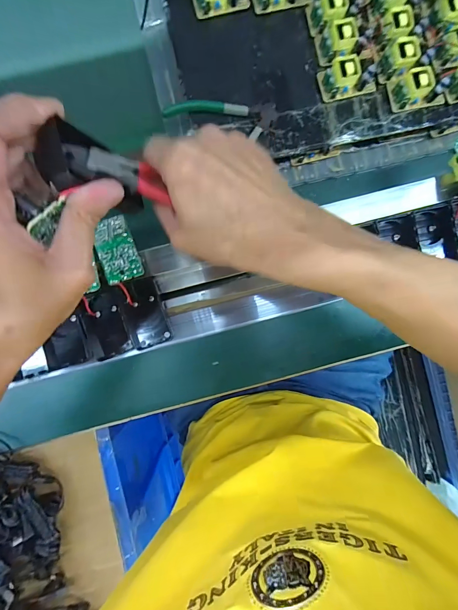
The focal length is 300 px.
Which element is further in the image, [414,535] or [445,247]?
[445,247]

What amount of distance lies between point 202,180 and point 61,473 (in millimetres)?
441

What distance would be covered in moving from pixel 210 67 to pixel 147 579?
1.773ft

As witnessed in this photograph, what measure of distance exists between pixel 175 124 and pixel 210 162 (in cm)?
27.0

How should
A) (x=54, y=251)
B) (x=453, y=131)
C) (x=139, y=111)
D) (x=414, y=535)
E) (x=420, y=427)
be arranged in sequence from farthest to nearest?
1. (x=420, y=427)
2. (x=139, y=111)
3. (x=453, y=131)
4. (x=414, y=535)
5. (x=54, y=251)

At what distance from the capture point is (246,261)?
19.7 cm

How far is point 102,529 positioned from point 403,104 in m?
0.669

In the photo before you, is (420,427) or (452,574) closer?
(452,574)

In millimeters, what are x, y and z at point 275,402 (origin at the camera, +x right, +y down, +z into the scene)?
(73, 154, 470)

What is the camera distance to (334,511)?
0.299 metres

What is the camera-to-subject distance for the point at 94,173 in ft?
0.642

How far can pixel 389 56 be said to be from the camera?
343mm

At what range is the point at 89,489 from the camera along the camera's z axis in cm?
42.1

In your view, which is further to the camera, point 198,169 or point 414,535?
point 414,535

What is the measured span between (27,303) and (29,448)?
0.337 metres

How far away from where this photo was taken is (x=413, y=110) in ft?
1.176

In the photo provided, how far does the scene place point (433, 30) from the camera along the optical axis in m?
0.354

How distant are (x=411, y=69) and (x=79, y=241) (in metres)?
0.414

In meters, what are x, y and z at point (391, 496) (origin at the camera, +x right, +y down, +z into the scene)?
(0.162, 0.191, 0.297)

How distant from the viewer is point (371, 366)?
1.744 ft

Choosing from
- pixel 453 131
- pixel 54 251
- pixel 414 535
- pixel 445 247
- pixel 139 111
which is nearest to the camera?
pixel 54 251

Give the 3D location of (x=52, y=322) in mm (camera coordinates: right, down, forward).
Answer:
(-111, 11, 188)

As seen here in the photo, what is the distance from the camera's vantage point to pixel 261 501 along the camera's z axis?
32.7 centimetres
